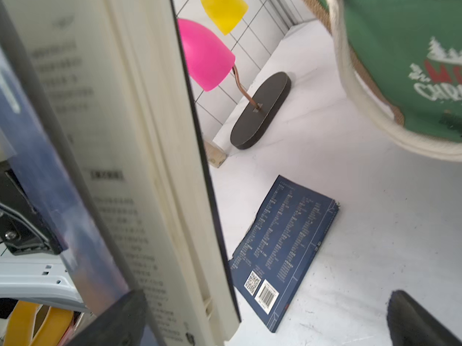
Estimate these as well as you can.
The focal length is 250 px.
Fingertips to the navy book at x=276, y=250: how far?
Roughly 289 millimeters

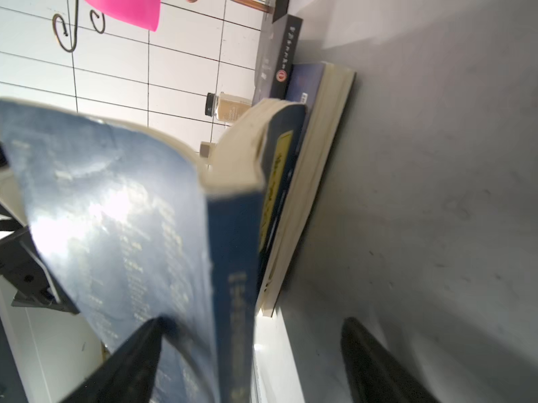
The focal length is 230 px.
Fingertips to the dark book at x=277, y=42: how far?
Roughly 190 millimeters

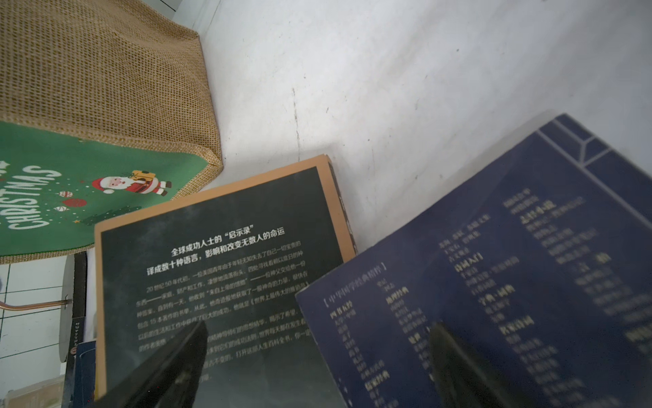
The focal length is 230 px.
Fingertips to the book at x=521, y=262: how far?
Roughly 79 millimeters

